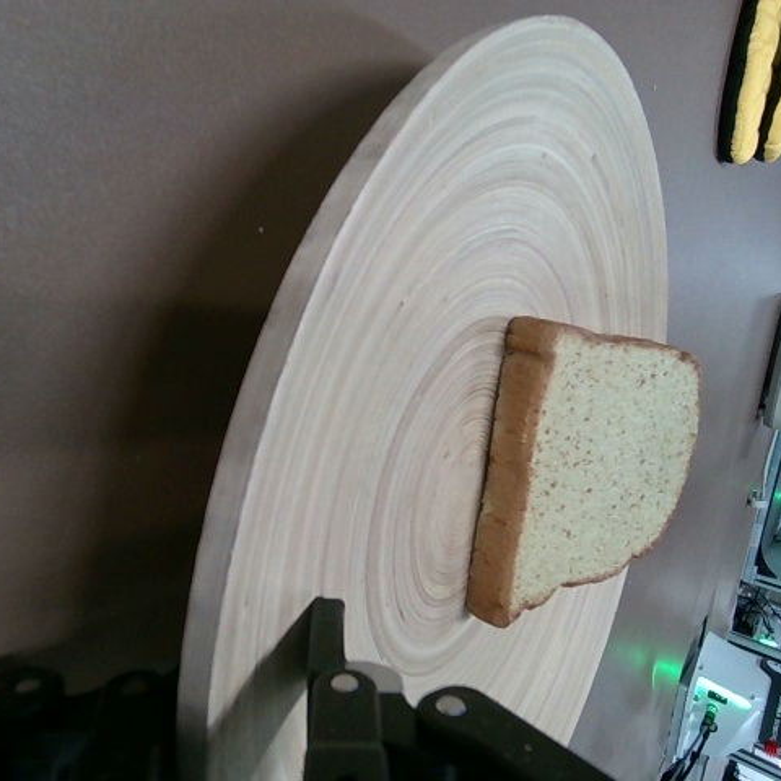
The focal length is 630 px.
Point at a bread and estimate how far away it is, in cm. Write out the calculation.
Position in the image: (596, 472)
Opposite edges: (569, 585), (609, 335)
Apparent size = √((609 − 569)² + (585 − 335)²) = 253 px
Real size ≈ 10.0 cm
Depth = focal length × real size / apparent size = 630 × 10.0 / 253 = 24.9 cm
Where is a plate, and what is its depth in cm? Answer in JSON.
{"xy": [482, 244], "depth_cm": 18.4}
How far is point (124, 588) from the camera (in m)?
0.138
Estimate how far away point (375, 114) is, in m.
0.173
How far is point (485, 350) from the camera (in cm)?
21.1
